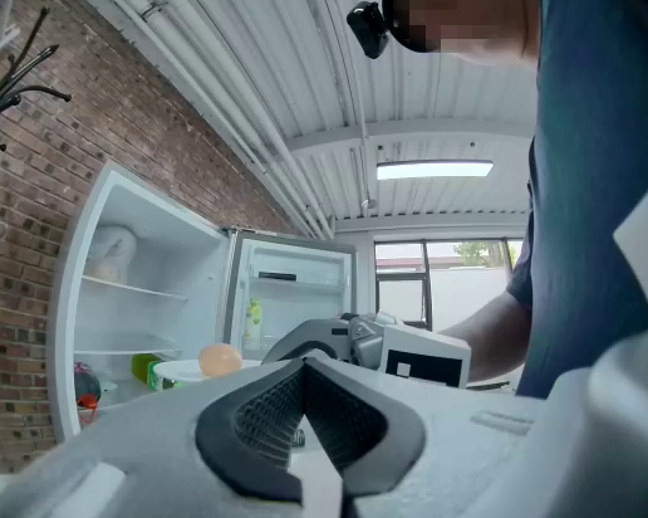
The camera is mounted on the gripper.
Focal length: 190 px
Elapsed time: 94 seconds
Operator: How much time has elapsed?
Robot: 94 seconds have elapsed.
Operator: Can you tell how far the spot at (260, 380) is from the camera in cm?
Robot: Looks like 8cm.
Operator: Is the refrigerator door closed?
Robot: No, it's open
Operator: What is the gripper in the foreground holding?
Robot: The gripper does not appear to be holding anything.
Operator: What depth would a depth sensor at the camera report for the spot at (363, 121) in cm?
Robot: Approximately 137cm.
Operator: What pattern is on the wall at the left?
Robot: A brick pattern
Operator: What's the camera depth reading for the egg at (219, 358) in cm?
Robot: About 18cm from the camera.
